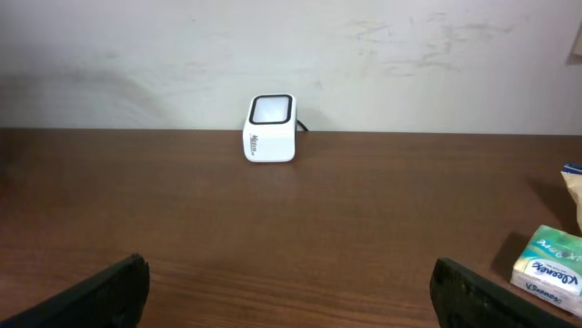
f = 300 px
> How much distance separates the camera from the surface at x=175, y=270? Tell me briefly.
Around 0.322 m.
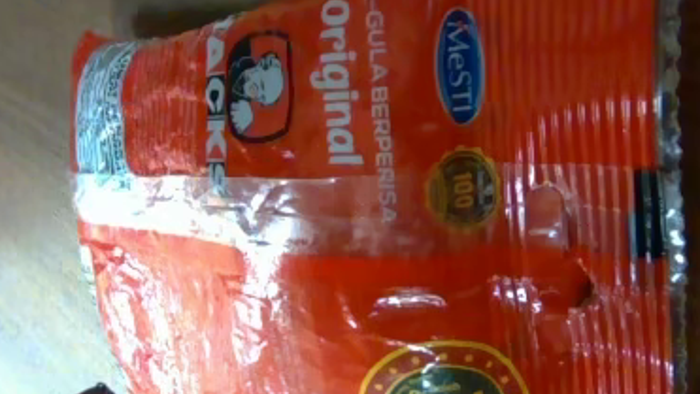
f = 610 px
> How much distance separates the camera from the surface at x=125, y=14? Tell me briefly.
Around 0.187 m.
